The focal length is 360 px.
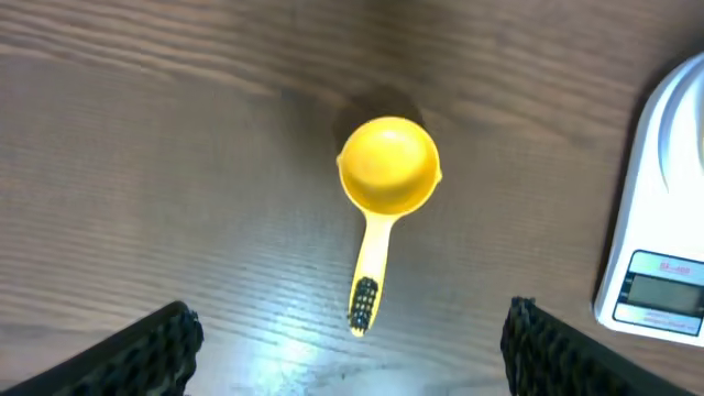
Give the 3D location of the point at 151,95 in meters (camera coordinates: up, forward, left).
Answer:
(0.074, 0.254, 0.146)

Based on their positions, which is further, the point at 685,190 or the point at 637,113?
the point at 637,113

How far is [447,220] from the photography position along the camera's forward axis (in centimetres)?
26.4

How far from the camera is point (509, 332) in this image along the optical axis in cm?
9.8

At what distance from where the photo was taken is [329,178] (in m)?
0.260

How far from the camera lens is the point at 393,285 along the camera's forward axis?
0.864 ft

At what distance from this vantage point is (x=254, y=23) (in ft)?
0.839

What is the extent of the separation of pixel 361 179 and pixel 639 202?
0.195 m

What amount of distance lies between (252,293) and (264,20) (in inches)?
7.77

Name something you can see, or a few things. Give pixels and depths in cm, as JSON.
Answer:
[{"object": "scoop", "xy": [387, 180], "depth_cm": 25.6}]

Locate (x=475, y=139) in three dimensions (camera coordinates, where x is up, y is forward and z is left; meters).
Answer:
(0.044, 0.263, -0.089)

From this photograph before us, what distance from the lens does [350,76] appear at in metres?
0.259

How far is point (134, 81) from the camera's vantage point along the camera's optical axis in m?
0.253

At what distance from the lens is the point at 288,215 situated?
25.9 cm

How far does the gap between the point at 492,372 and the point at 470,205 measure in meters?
0.127

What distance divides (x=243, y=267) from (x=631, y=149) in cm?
30.4
